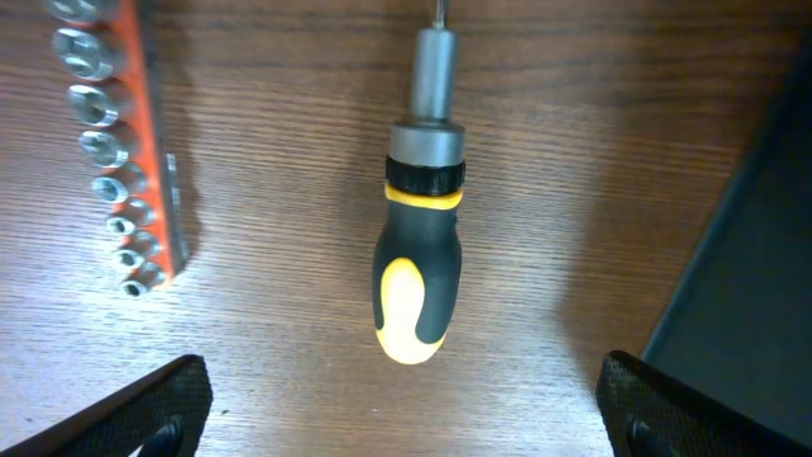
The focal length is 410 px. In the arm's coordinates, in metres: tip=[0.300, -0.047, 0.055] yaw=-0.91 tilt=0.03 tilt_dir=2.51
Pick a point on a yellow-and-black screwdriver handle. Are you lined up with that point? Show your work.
Yellow-and-black screwdriver handle: at (419, 249)
Going straight down, the gripper lands at: (408, 286)
Offset right in the picture: about 0.003 m
Offset up in the picture: about 0.012 m
Picture right, in the arm's axes = (cos(yaw), sin(yaw)) = (cos(-0.91), sin(-0.91)) = (0.614, -0.790)
Picture up, in the arm's axes = (-sin(yaw), cos(yaw)) = (0.790, 0.614)
Move = offset right * picture right + offset up * picture up = 0.003 * (0.614, -0.790) + 0.012 * (0.790, 0.614) = (0.011, 0.005) m
Goal = tip + move = (0.300, -0.047) + (0.011, 0.005) = (0.311, -0.042) m
Distance to move = sqrt(0.011^2 + 0.005^2) = 0.012 m
Lined up (within 0.02 m)? 0.012 < 0.02, so yes
